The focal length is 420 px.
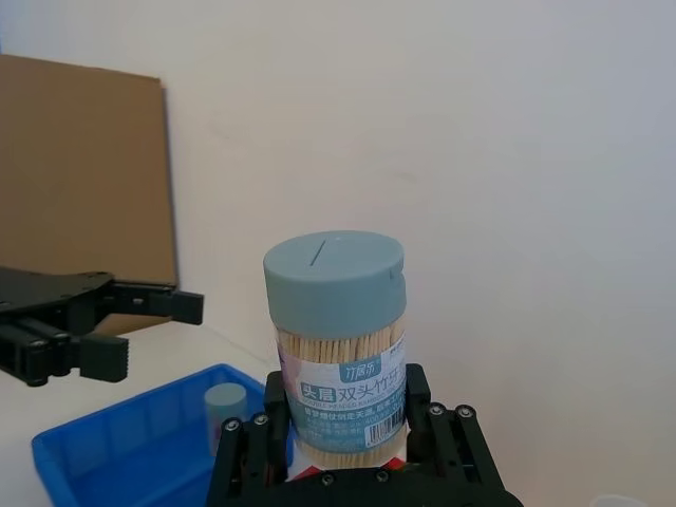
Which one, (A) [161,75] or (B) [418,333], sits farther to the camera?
(A) [161,75]

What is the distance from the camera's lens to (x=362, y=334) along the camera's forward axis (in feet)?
0.400

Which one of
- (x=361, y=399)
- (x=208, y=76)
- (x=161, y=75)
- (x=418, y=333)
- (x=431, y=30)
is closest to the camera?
(x=361, y=399)

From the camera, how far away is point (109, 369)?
0.173m

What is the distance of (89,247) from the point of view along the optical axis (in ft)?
2.563

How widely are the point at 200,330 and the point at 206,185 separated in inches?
11.83

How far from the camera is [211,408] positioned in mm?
489

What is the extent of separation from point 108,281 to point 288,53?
435 millimetres

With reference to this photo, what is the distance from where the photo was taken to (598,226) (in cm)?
34.6

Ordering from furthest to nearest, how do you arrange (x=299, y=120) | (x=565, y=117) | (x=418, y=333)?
(x=299, y=120) > (x=418, y=333) > (x=565, y=117)

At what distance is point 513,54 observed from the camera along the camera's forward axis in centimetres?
36.9

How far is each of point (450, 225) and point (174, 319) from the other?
0.295m

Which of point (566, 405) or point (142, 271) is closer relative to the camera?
point (566, 405)

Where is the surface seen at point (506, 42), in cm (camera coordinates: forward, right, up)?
(37.1, 15.3, 19.0)

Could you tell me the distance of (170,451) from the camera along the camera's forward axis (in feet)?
1.718

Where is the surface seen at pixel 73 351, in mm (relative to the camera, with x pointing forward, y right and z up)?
(173, -110, -41)

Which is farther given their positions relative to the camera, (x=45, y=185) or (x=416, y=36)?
(x=45, y=185)

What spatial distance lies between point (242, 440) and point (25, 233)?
0.767 meters

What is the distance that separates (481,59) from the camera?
0.391 metres

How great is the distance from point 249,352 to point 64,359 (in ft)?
2.029

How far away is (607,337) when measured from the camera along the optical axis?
1.164ft

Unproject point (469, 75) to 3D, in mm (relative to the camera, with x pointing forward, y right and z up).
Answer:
(401, 129, 173)

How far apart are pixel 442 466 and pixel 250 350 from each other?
2.240ft
